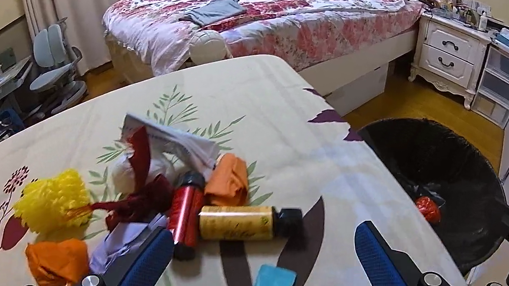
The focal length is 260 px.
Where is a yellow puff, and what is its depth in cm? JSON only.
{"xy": [52, 202], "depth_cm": 15.4}
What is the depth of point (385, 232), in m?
0.175
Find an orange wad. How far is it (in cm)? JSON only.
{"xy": [228, 181], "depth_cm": 19.7}
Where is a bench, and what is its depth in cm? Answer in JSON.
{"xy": [260, 112], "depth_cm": 29.3}
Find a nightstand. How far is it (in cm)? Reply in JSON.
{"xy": [448, 54], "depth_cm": 129.1}
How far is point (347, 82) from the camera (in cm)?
113.4
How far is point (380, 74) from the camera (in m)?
1.380
